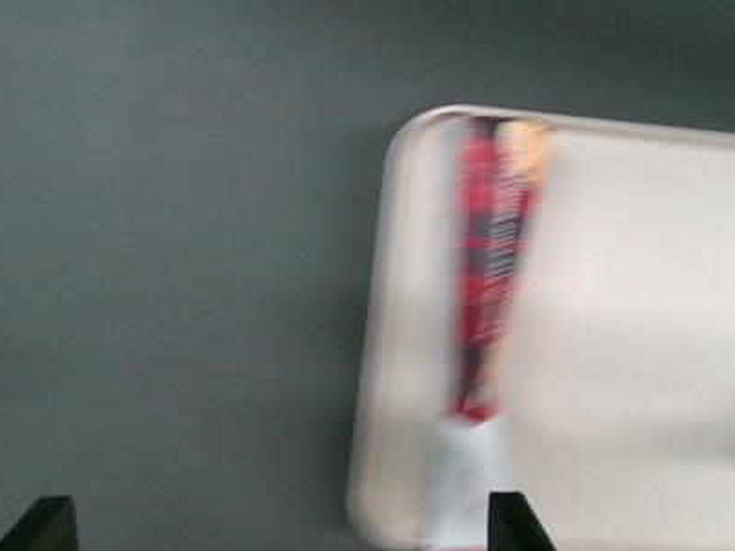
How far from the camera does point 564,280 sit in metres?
0.430

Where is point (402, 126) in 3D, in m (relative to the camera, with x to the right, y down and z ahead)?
(0.020, -0.086, 0.409)

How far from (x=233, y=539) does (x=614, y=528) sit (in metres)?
0.241

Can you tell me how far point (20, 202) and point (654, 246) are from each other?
1.225 feet

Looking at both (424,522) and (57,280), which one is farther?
(424,522)

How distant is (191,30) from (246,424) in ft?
0.764

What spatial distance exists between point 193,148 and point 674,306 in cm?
30.3

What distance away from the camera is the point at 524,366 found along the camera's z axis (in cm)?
43.5

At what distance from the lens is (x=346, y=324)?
423 millimetres

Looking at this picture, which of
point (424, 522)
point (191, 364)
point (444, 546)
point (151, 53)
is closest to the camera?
point (444, 546)

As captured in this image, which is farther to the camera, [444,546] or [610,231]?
[610,231]

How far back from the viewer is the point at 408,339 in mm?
426

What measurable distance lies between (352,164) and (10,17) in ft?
0.680

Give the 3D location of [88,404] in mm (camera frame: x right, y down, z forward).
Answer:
(-168, 77, 414)

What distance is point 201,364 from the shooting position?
41.8 cm

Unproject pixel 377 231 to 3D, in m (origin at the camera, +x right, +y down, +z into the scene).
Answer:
(0.005, -0.026, 0.417)

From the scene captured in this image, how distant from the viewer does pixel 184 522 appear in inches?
16.98

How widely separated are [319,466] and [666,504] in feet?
0.730

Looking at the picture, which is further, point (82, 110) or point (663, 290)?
point (663, 290)

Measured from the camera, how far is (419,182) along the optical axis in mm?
414

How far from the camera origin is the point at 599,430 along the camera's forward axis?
0.446 m

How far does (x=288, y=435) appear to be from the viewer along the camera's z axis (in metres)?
0.430

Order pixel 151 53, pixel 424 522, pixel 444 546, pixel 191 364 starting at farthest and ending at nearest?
pixel 424 522 > pixel 191 364 > pixel 151 53 > pixel 444 546
